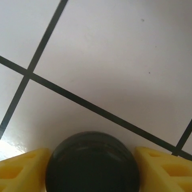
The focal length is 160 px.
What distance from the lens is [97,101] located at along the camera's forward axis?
9.3 centimetres

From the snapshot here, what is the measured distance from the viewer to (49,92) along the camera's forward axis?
0.09 meters

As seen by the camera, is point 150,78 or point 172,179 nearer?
point 172,179

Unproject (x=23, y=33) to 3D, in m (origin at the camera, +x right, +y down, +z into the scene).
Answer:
(-0.042, -0.036, 0.089)

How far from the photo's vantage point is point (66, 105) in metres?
0.09

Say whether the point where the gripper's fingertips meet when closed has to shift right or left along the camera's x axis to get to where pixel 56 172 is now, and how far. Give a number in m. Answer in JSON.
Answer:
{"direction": "left", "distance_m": 0.018}

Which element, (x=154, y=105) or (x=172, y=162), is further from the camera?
(x=154, y=105)

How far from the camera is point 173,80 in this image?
0.09 metres

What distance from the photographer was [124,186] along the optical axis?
3.11 inches

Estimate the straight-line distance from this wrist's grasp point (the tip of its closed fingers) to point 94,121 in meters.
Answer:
0.02

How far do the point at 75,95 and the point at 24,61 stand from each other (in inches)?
1.41

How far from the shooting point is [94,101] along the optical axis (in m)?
0.09

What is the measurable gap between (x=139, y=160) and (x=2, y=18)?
112 millimetres

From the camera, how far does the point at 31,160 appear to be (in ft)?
0.24

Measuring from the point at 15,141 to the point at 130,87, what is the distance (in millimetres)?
76

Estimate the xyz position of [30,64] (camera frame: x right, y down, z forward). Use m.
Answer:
(-0.038, -0.018, 0.090)

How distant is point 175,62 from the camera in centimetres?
9.4

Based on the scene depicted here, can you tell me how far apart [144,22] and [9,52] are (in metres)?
0.08

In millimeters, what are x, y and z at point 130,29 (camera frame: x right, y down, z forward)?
(20, -38, 92)

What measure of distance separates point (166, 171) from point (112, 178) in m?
0.03

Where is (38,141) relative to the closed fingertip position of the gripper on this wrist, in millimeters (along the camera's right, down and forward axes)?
(-32, -8, 0)

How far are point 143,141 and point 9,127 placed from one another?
80 mm

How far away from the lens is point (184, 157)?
9.7cm
